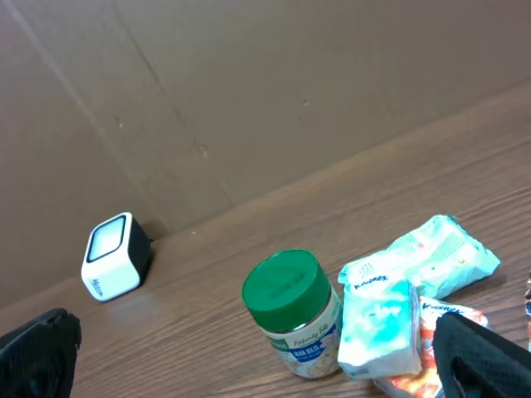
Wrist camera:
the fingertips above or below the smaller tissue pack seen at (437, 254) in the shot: below
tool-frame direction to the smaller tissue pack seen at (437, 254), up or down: down
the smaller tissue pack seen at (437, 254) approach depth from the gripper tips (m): 0.181
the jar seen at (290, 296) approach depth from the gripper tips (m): 0.130
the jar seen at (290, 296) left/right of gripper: right
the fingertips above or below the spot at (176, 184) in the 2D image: below
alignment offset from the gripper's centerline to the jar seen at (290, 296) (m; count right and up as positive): +0.018, -0.098
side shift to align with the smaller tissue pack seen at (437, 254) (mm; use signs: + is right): +144
